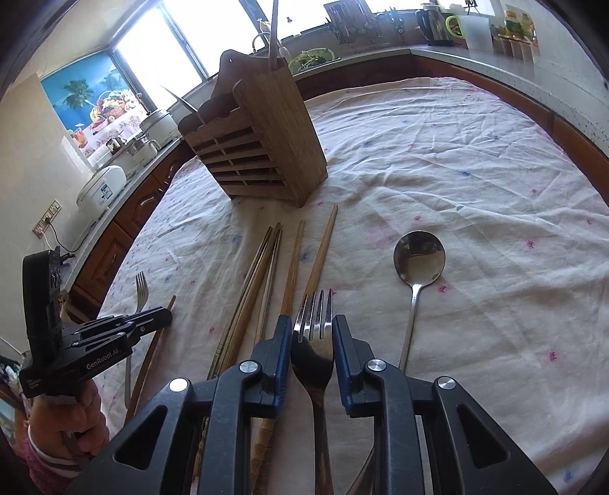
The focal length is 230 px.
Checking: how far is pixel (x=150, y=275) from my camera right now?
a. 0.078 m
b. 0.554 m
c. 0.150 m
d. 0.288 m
d
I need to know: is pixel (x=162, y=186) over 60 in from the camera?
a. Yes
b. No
b
